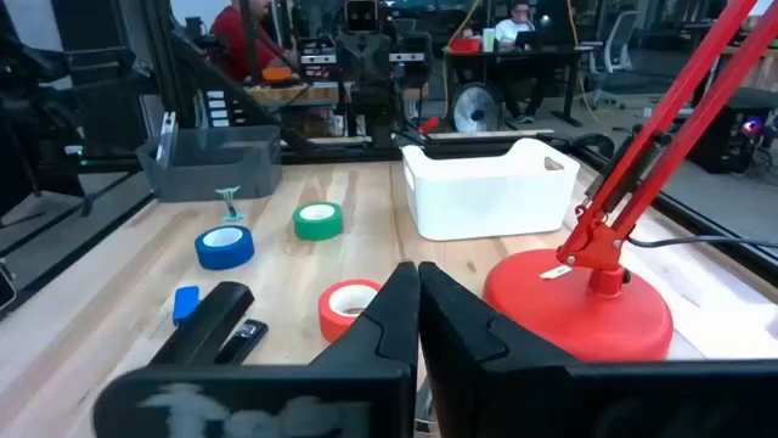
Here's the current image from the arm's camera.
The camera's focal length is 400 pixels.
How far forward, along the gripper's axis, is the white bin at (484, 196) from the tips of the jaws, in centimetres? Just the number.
33.0
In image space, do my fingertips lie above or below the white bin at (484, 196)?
below
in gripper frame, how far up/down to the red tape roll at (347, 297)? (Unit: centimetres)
13.5 down
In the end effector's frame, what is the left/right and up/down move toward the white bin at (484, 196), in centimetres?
9.9 right; 8.0 down
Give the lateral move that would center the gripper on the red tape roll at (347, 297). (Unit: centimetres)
4.6 left
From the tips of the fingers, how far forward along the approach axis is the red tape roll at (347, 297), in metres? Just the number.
0.209
